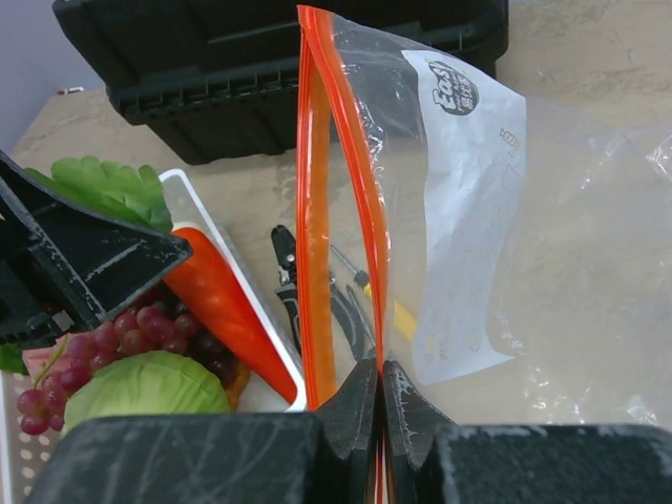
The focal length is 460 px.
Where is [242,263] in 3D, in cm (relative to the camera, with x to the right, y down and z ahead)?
(-9.3, 1.1, 47.1)

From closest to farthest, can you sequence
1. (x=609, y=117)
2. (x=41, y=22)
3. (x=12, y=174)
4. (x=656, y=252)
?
(x=12, y=174)
(x=656, y=252)
(x=609, y=117)
(x=41, y=22)

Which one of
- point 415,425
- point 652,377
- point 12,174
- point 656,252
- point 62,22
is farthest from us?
point 62,22

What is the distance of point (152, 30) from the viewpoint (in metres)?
0.436

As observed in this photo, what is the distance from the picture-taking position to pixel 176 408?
28.2 centimetres

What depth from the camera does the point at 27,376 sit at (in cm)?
40.8

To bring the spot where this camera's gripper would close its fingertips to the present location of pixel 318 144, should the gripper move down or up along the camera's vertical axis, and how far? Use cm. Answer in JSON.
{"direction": "up", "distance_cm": 6.7}

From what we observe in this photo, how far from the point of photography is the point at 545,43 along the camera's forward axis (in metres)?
0.494

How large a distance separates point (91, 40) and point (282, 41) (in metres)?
0.189

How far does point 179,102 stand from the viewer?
0.479 m

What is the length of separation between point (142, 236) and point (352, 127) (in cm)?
22.6

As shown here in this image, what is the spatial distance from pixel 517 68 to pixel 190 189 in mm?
369

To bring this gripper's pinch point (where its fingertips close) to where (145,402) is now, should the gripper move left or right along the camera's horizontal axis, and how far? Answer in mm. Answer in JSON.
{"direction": "left", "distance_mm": 124}

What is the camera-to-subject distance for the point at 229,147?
55.9 centimetres

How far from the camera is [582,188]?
0.381m

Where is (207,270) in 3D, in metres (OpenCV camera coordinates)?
(-0.093, 0.014, 0.347)

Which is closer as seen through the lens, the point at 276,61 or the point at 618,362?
the point at 618,362

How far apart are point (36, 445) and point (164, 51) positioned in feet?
1.157

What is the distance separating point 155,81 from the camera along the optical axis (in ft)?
1.574

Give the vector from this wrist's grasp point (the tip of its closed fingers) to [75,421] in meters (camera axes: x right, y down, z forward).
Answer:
(-0.165, 0.061, 0.135)

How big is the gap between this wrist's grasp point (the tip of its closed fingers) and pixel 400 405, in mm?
49

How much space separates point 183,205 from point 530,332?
350 mm

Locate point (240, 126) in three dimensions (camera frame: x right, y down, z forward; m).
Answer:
(-0.102, -0.137, 0.514)

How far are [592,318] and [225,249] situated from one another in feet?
0.950

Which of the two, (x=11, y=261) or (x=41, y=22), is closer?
(x=11, y=261)

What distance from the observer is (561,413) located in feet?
0.970

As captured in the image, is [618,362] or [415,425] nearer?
[415,425]
